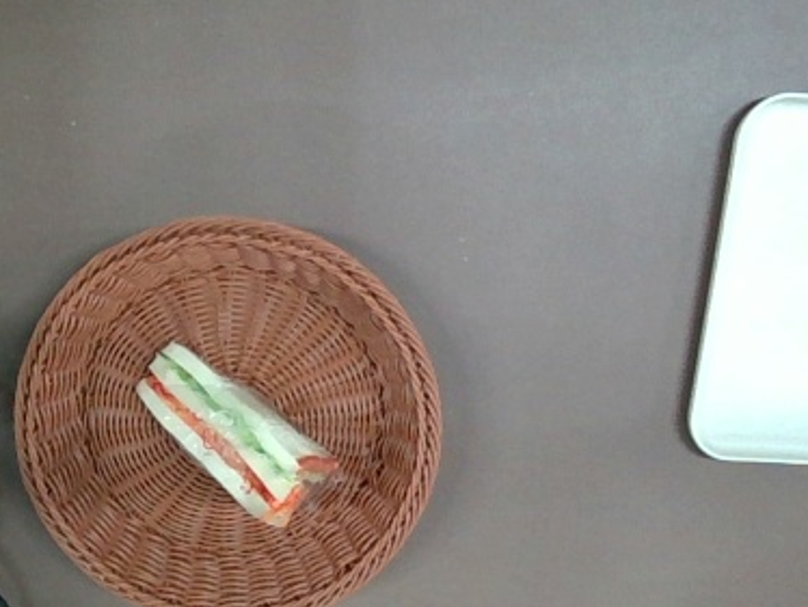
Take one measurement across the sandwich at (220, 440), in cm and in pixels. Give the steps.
Actual span ~ 5.7 cm
Edge pixels: (199, 464), (259, 398)
Span in the image = sqrt((259 - 199)**2 + (464 - 398)**2) = 89 px
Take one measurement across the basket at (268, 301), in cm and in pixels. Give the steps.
Actual span ~ 28.9 cm
Edge pixels: (16, 422), (439, 422)
Span in the image = 439 - 16 = 423 px
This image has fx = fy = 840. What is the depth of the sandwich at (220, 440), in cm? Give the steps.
Distance = focal length * actual span / span in the image = 840 * 5.7 / 89 = 53.8 cm
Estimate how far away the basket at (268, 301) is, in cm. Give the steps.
Distance = focal length * actual span / span in the image = 840 * 28.9 / 423 = 57.4 cm
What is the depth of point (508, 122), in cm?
58.2
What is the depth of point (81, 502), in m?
0.608
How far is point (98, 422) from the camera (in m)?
0.616
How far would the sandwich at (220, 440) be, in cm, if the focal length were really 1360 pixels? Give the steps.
Distance = focal length * actual span / span in the image = 1360 * 5.7 / 89 = 87.1 cm
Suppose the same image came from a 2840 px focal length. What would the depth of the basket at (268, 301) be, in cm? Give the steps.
Distance = focal length * actual span / span in the image = 2840 * 28.9 / 423 = 194.0 cm
